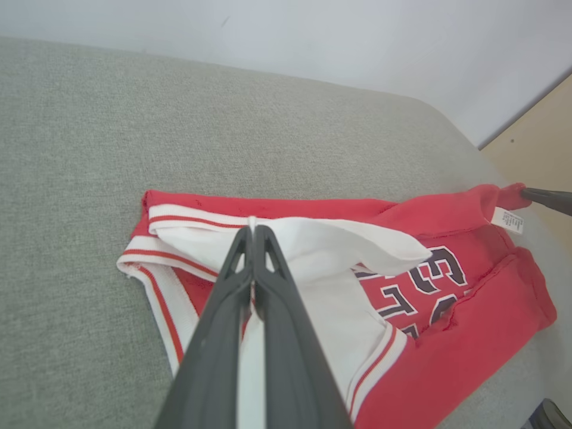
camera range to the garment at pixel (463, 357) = 9.4 inches
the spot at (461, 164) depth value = 19.3 inches
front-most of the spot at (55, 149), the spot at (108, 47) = The spot at (55, 149)
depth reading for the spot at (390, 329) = 7.9 inches
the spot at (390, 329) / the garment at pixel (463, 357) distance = 3.6 inches
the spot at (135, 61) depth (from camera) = 11.3 inches
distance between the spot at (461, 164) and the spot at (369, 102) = 6.9 inches
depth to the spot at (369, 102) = 19.4 inches
